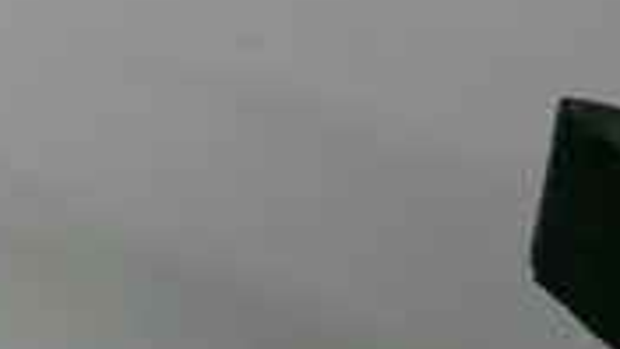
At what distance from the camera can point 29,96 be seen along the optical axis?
0.785ft

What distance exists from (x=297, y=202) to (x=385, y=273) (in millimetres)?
31

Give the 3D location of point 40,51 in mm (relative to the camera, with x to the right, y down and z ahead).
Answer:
(-93, -42, 252)

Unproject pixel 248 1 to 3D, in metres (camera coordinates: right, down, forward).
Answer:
(-0.022, -0.063, 0.278)

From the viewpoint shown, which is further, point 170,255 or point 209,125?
point 209,125

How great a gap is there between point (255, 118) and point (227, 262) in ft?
0.173

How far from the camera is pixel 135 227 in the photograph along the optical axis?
217 millimetres

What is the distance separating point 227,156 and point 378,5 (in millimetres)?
90

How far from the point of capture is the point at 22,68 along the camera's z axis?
0.246 m

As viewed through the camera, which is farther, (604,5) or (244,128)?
(604,5)

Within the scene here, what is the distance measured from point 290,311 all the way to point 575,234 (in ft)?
0.388

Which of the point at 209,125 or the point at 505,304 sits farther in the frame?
the point at 209,125

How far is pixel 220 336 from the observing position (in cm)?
20.2

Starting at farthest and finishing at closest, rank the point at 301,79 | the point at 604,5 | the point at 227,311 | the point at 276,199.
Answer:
the point at 604,5 → the point at 301,79 → the point at 276,199 → the point at 227,311

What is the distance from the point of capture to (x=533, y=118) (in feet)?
0.854

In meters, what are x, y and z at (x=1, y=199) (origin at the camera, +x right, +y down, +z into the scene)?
(-0.090, 0.008, 0.215)

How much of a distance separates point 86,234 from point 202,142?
47 millimetres

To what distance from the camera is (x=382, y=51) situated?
27.1cm

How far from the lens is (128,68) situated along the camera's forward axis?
251 mm

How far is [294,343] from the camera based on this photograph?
0.204m

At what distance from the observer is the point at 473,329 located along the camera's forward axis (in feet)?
0.701

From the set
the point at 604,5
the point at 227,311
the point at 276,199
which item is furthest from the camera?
the point at 604,5

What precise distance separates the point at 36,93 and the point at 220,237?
80 millimetres
